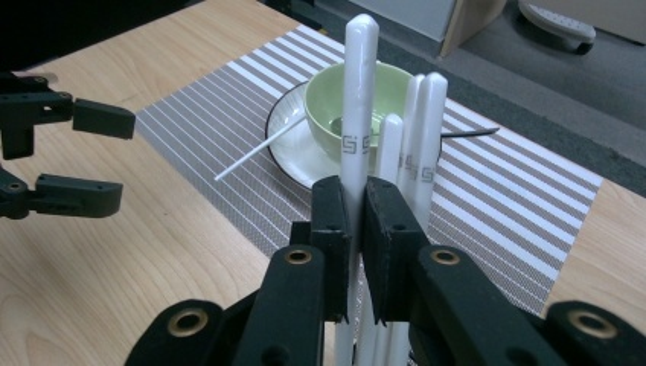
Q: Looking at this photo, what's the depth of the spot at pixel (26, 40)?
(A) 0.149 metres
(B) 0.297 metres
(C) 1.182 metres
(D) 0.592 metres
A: C
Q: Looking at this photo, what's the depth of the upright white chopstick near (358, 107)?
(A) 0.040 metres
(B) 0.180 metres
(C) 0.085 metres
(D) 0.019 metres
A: C
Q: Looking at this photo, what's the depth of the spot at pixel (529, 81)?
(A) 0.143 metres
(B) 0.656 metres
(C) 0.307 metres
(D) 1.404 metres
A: D
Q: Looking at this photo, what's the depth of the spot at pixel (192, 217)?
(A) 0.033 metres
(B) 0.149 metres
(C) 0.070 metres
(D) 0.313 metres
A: D
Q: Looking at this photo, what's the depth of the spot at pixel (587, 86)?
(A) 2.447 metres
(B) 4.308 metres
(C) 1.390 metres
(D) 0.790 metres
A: C
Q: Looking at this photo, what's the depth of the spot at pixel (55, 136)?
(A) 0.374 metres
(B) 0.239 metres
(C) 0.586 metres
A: A
